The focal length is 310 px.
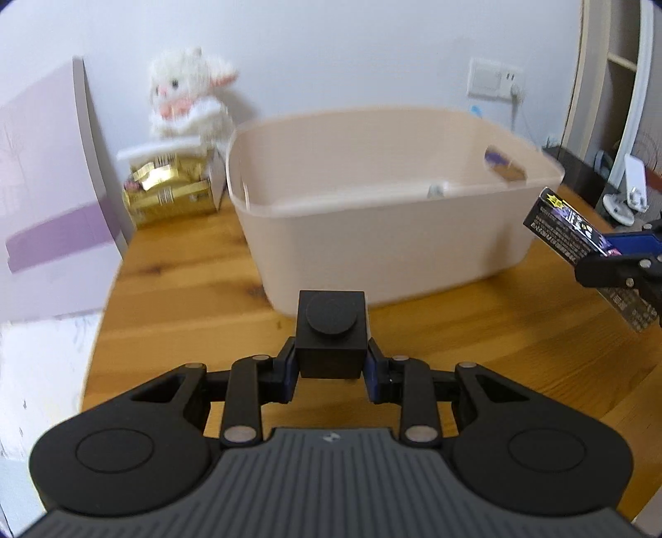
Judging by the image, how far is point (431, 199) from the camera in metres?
0.18

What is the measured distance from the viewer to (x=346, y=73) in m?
0.51

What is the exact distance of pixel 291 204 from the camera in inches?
15.10

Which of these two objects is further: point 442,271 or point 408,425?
point 442,271

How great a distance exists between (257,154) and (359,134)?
0.12 m

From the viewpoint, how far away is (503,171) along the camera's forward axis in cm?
31.7

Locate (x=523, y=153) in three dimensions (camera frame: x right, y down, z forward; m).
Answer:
(0.212, -0.130, 0.278)

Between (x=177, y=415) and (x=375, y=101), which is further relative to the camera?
(x=375, y=101)

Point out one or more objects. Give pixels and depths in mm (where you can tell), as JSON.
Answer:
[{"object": "pink board", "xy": [46, 199]}, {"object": "white plush rabbit", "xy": [188, 99], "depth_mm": 391}, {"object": "beige plastic bin", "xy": [372, 244], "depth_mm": 204}, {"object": "small black box", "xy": [331, 333], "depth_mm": 129}]

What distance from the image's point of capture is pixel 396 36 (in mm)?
471

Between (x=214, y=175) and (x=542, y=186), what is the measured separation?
1.290ft

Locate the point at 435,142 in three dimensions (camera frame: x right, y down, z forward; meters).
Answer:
(0.138, -0.172, 0.374)

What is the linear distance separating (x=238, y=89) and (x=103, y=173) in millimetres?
346

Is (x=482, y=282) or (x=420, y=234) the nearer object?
(x=420, y=234)

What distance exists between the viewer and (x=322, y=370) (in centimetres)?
14.1

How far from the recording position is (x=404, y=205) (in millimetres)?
183

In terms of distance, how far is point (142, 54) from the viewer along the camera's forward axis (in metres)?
0.39

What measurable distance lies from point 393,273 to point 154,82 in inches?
18.01
